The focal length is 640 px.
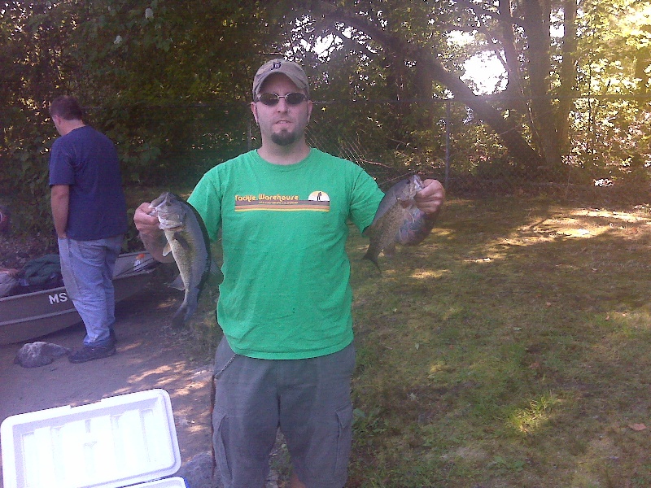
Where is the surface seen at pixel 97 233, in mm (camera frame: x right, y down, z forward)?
(-2004, -89, 5660)

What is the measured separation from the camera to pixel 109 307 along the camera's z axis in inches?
237

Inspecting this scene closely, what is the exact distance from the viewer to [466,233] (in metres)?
9.39

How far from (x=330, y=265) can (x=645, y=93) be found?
10.8 metres

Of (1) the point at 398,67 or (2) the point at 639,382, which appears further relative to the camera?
(1) the point at 398,67

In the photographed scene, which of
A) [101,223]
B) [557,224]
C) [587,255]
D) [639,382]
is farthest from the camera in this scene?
[557,224]

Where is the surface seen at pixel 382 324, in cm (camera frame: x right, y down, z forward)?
(54, 75, 602)

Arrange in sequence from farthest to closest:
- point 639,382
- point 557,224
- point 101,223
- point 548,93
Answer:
point 548,93 > point 557,224 > point 101,223 > point 639,382

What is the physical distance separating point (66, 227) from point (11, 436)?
363 cm

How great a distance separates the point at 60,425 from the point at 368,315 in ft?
13.7

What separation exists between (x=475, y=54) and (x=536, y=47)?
9.14 m

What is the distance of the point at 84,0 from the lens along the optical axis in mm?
8188

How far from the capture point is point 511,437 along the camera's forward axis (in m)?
3.94

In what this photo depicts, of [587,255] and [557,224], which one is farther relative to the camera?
[557,224]

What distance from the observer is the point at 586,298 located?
613cm

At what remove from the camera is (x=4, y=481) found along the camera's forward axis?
2215 millimetres

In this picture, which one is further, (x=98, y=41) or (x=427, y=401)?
(x=98, y=41)

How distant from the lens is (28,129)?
8992mm

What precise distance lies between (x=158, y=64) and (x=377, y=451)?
6862 mm

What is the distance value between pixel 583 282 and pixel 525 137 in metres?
7.04

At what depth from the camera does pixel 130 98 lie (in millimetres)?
9109

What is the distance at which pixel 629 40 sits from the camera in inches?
473

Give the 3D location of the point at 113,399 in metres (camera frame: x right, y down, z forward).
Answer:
(-0.79, 0.58, 2.40)
